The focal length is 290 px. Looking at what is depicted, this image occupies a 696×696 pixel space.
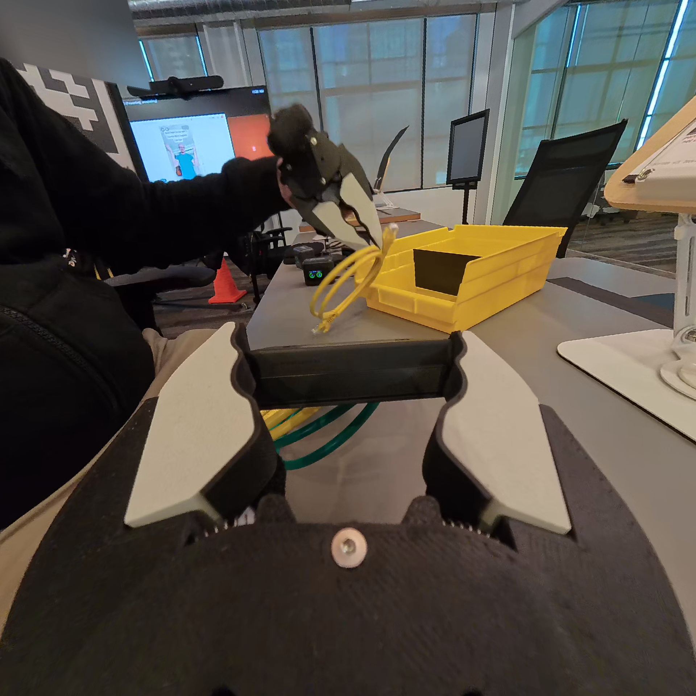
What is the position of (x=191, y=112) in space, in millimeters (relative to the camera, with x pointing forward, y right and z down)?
(2966, -1585, -2392)

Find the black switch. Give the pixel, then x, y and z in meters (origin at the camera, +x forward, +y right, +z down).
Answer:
(350, 371), at (0.118, 0.001, 0.009)

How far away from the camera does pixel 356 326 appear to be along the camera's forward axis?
18.36 inches

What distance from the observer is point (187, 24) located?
3580mm

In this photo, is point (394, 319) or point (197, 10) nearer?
point (394, 319)

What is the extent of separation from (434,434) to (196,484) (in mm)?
57

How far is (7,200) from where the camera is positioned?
244 mm

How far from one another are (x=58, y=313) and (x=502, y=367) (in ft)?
1.08

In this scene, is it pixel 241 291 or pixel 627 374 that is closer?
pixel 627 374

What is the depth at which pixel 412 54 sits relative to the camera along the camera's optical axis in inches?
157.26

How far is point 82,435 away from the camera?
0.25m

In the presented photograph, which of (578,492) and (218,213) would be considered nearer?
(578,492)

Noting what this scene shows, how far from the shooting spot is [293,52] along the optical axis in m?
3.88

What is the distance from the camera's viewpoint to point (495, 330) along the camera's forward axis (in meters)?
0.41

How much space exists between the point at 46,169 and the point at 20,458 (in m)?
0.33

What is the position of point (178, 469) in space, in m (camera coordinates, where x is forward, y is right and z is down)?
(0.065, -0.038, 0.027)

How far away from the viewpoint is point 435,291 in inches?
22.66

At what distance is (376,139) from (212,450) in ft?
17.73
